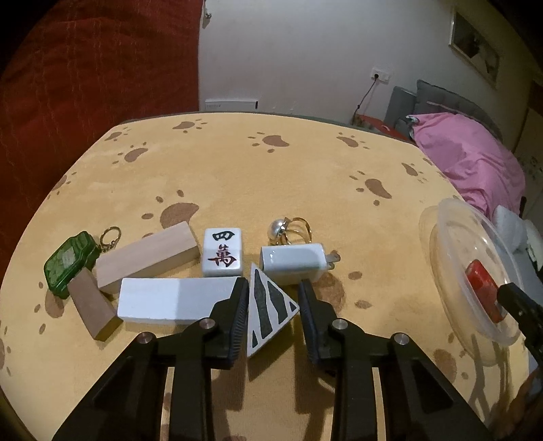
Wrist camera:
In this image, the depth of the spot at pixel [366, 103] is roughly 53.3 inches.
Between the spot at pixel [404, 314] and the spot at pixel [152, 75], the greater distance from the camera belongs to the spot at pixel [152, 75].
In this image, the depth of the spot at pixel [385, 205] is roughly 9.1 inches.
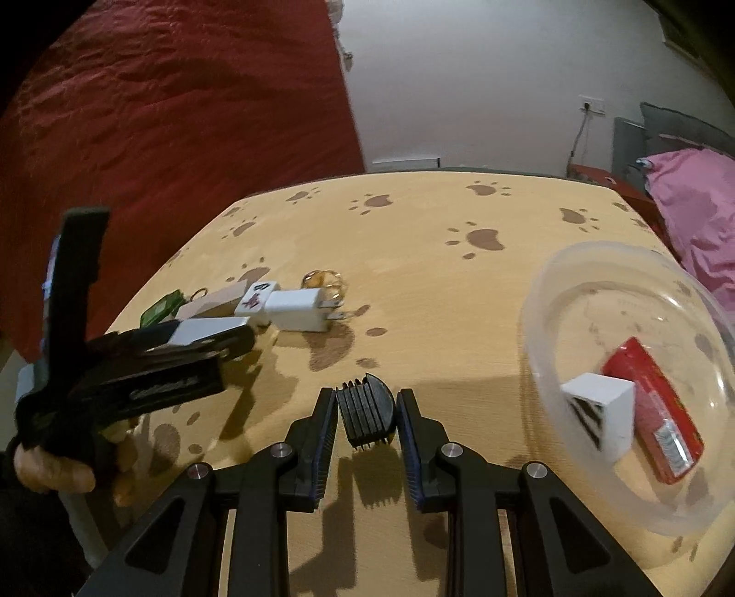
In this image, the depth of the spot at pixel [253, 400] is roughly 7.0 inches.
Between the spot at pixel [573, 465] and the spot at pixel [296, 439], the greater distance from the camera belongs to the spot at pixel [573, 465].
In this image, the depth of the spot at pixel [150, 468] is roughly 5.7 inches.
